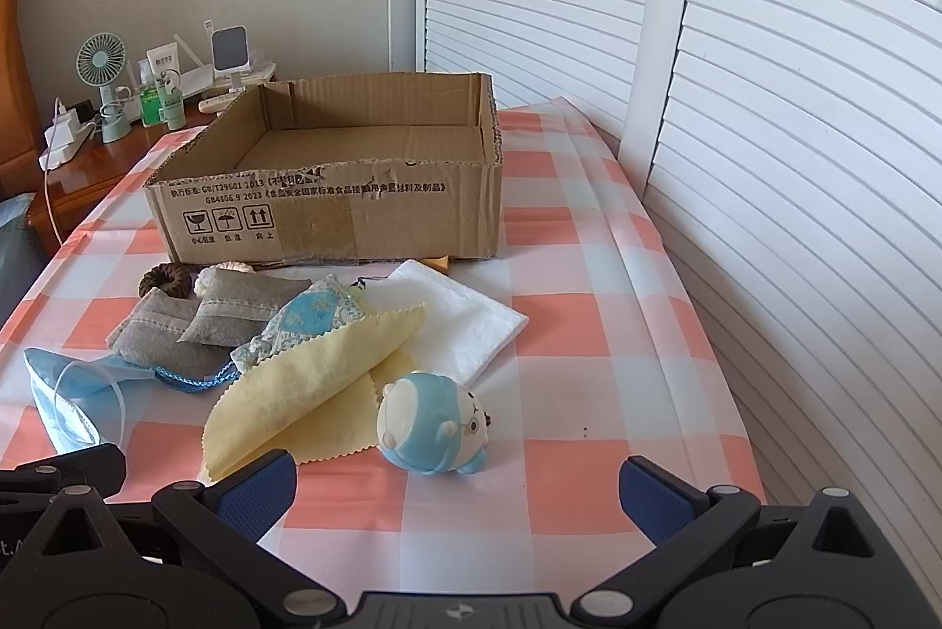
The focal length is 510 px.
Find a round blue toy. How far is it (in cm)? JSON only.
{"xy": [433, 425], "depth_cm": 21.1}
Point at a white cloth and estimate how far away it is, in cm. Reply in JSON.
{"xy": [463, 323], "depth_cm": 29.8}
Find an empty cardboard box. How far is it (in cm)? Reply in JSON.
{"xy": [335, 209], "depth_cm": 32.0}
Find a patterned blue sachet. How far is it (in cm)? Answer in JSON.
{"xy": [308, 317], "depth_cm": 26.1}
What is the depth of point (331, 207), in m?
0.318
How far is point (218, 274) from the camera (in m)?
0.293
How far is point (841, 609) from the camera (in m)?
0.045
